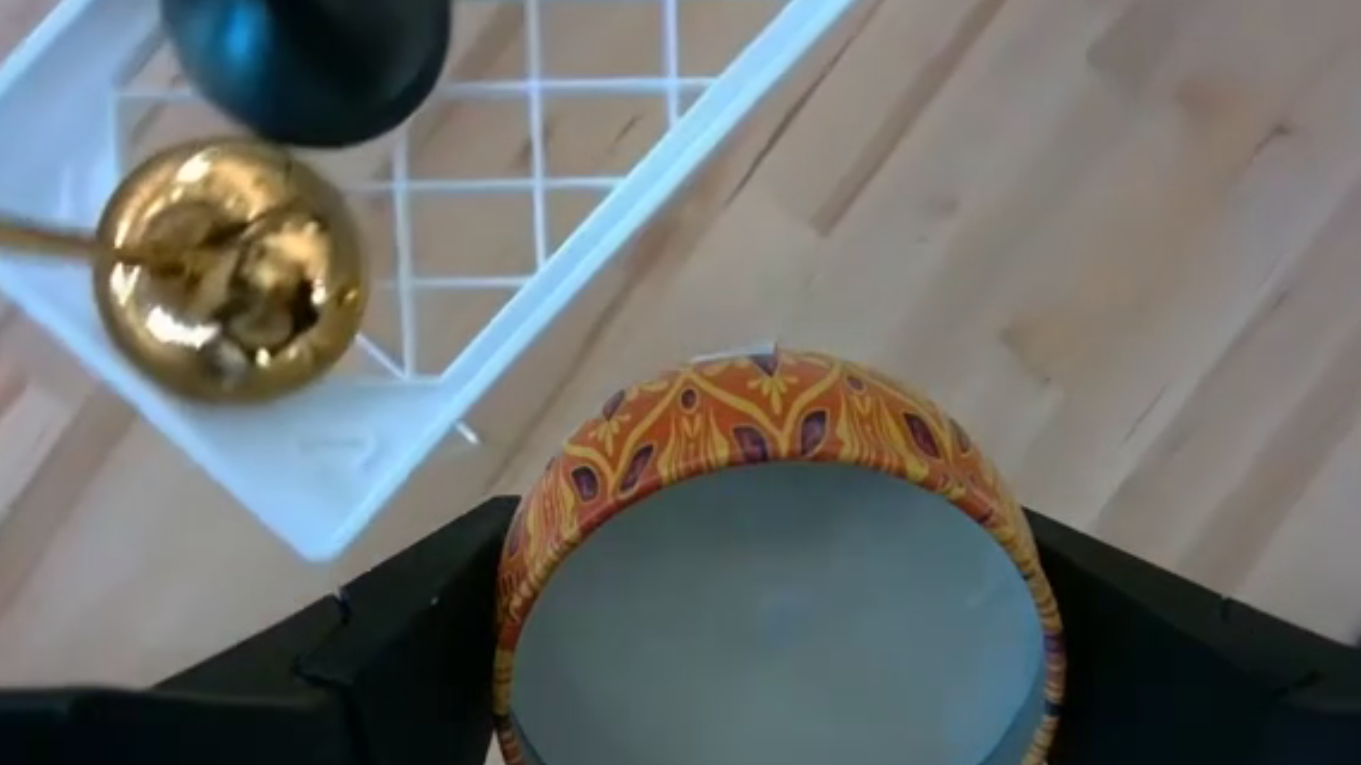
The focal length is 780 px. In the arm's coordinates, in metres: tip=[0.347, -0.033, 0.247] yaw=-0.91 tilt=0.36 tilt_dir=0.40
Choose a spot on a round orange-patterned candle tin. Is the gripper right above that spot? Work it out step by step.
Round orange-patterned candle tin: at (780, 651)
Where the gripper would land: (755, 532)
Gap right in the picture ≈ -0.001 m
Gap up in the picture ≈ -0.011 m
Picture right, in the arm's axes = (cos(yaw), sin(yaw)) = (cos(-0.91), sin(-0.91)) = (0.614, -0.790)
Picture up, in the arm's axes = (-sin(yaw), cos(yaw)) = (0.790, 0.614)
Move = gap right · picture right + gap up · picture up = -0.001 · (0.614, -0.790) + (-0.011) · (0.790, 0.614) = (-0.009, -0.006) m
New position = tip + move = (0.347, -0.033) + (-0.009, -0.006) = (0.338, -0.039) m
Distance to move = √((-0.009)² + (-0.006)²) = 0.011 m
Lined up (within 0.02 m)? 0.011 < 0.02, so yes
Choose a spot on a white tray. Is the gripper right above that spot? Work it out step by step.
White tray: at (312, 457)
Where the gripper would land: (755, 532)
Gap right in the picture ≈ -0.096 m
Gap up in the picture ≈ 0.004 m
Picture right, in the arm's axes = (cos(yaw), sin(yaw)) = (cos(-0.91), sin(-0.91)) = (0.614, -0.790)
Picture up, in the arm's axes = (-sin(yaw), cos(yaw)) = (0.790, 0.614)
Move = gap right · picture right + gap up · picture up = -0.096 · (0.614, -0.790) + 0.004 · (0.790, 0.614) = (-0.056, 0.078) m
New position = tip + move = (0.347, -0.033) + (-0.056, 0.078) = (0.291, 0.045) m
Distance to move = √((-0.056)² + 0.078²) = 0.096 m
Lined up (within 0.02 m)? 0.096 ≥ 0.02, so no
